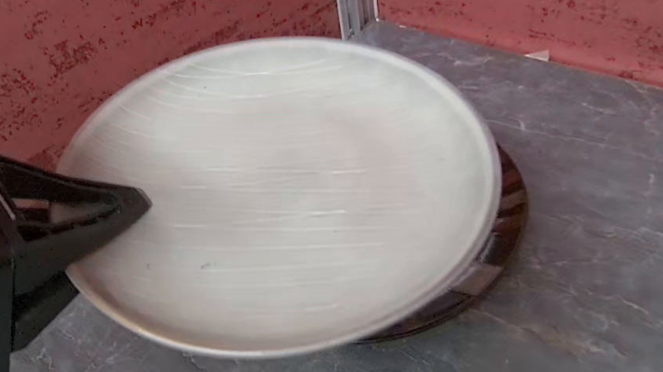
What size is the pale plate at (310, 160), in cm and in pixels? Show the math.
True span ≈ 15.9 cm
Opposite edges: (149, 210), (499, 175)
Span in pixels = sqrt((499 - 149)^2 + (210 - 175)^2) = 352 px
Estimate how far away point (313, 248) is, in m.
0.240
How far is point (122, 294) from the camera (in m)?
0.226
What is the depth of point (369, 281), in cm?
22.2
